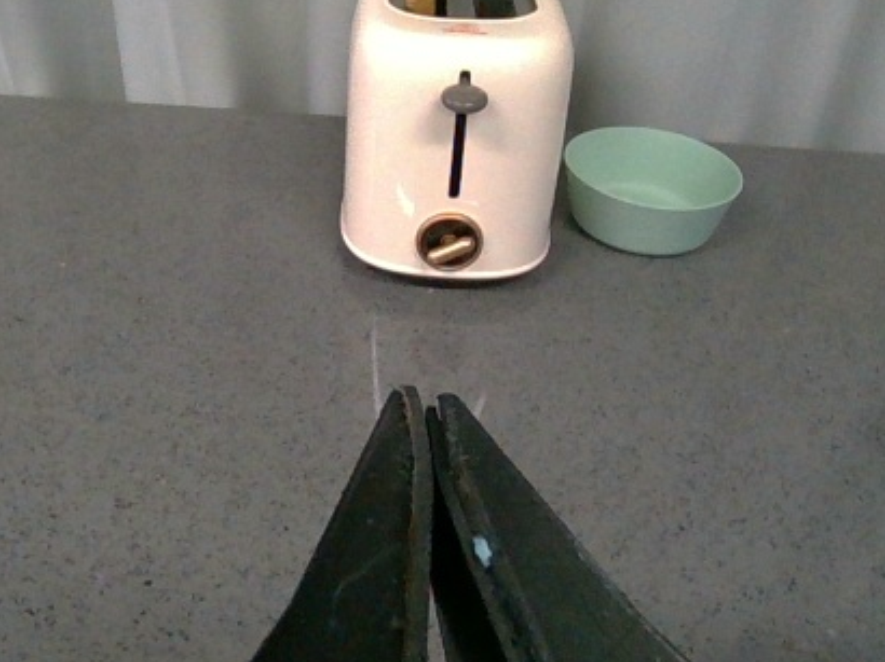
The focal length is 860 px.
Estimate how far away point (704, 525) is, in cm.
39.2
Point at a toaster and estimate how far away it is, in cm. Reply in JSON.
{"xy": [458, 98], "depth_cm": 44.6}
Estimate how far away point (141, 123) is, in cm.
75.9
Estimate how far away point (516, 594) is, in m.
0.067
